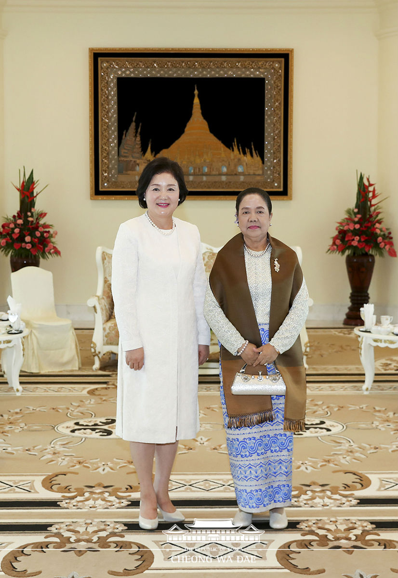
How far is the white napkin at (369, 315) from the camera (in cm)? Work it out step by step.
Endpoints: (368, 303), (369, 330)
Physical size ≈ 23.7 cm
Size in pixels = √((369 − 368)² + (330 − 303)²) = 27 px
Focal length ≈ 650 px
Distance = focal length × physical size ÷ size in pixels = 650 × 23.7 ÷ 27 = 570.6 cm
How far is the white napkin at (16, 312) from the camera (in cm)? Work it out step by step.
Endpoints: (10, 295), (15, 333)
Physical size ≈ 33.1 cm
Size in pixels = √((15 − 10)² + (333 − 295)²) = 38 px
Distance = focal length × physical size ÷ size in pixels = 650 × 33.1 ÷ 38 = 566.2 cm
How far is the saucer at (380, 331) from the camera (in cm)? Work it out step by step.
Endpoints: (371, 329), (392, 332)
Physical size ≈ 18.0 cm
Size in pixels = √((392 − 371)² + (332 − 329)²) = 21 px
Distance = focal length × physical size ÷ size in pixels = 650 × 18.0 ÷ 21 = 557.1 cm
